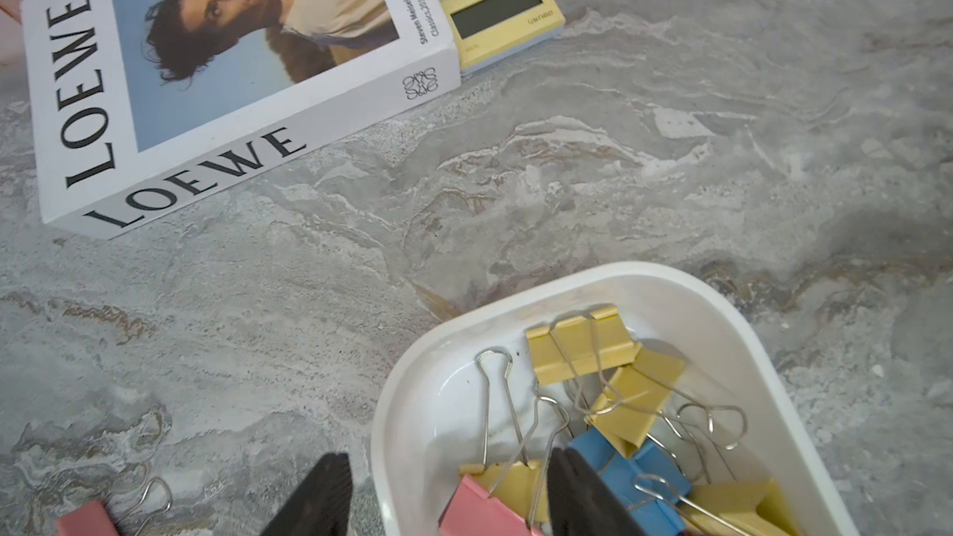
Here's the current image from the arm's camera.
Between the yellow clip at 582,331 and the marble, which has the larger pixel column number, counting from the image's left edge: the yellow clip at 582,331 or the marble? the marble
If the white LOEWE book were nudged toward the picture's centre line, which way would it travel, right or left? right
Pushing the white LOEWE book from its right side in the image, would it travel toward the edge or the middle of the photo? the edge
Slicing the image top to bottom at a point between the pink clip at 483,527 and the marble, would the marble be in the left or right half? right
